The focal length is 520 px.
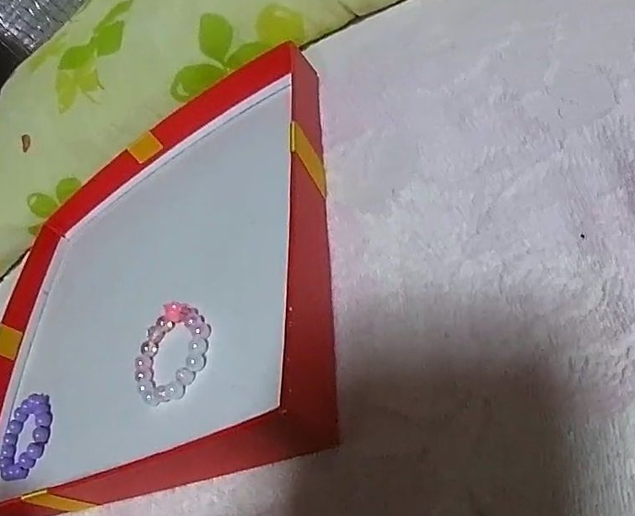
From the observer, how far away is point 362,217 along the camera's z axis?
224 mm

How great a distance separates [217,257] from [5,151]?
0.372 meters

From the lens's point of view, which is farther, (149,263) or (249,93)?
(249,93)

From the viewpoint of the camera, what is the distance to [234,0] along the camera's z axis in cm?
36.9

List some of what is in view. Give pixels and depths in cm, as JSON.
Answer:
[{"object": "tray", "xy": [308, 253], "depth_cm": 19.5}]

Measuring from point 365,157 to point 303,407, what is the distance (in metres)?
0.143

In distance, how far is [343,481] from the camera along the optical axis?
148 mm

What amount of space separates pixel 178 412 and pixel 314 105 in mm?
184

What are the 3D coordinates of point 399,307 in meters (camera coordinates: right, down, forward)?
(0.029, 0.017, 0.183)

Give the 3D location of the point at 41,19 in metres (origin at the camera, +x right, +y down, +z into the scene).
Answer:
(-0.553, -0.544, 0.901)

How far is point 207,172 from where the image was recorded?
1.047 feet

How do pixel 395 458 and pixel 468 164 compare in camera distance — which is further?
pixel 468 164

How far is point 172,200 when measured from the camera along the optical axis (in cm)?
32.4

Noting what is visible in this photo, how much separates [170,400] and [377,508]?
0.360 feet

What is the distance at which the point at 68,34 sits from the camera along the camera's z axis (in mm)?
517

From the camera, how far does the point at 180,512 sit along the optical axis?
173 mm

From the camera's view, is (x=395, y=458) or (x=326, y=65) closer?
(x=395, y=458)

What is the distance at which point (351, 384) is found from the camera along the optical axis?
0.562ft
